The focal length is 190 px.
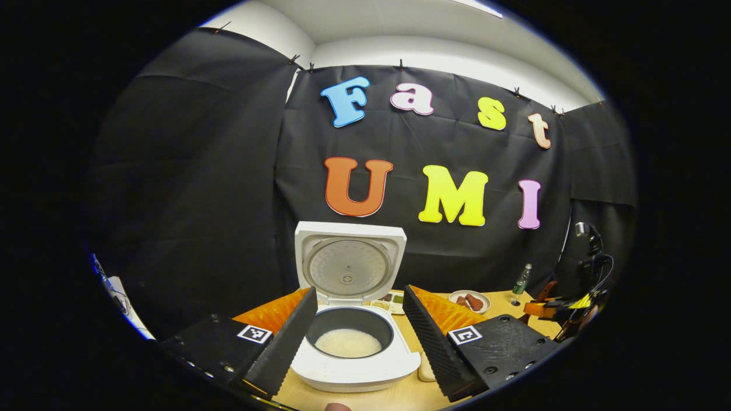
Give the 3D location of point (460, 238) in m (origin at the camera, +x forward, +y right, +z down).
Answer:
(0.769, 0.436, 0.169)

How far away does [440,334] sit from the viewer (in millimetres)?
67

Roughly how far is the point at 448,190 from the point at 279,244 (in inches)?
33.99

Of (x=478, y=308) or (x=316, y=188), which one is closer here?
(x=478, y=308)

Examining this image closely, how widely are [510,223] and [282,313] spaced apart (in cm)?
95.7

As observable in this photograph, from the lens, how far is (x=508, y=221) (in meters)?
0.69

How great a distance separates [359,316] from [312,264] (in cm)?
20.6

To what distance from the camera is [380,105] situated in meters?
0.79

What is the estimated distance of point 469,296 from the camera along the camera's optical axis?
601 millimetres

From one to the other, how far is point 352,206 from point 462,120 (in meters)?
0.73

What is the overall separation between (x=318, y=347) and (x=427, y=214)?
712 mm

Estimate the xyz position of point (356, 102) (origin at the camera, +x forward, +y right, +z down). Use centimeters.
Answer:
(80.9, -4.6, -58.9)

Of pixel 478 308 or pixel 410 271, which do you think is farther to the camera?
pixel 410 271

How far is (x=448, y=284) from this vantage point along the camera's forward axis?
0.77 meters

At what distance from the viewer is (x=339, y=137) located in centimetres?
82.2

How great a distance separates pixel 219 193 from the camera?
0.55m

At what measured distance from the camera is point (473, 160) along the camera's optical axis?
0.75 m

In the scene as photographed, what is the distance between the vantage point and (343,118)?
818mm

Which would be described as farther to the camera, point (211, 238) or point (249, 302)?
point (249, 302)

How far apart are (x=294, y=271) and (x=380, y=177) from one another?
0.68 m

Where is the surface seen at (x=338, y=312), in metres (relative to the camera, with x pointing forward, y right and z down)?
(0.386, -0.068, 0.300)
